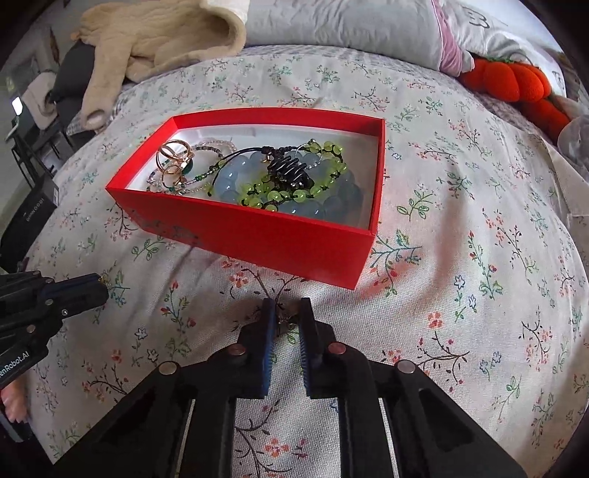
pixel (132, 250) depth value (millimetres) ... 157
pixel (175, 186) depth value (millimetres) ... 139
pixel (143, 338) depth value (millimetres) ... 120
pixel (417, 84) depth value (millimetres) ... 249
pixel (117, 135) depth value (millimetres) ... 286
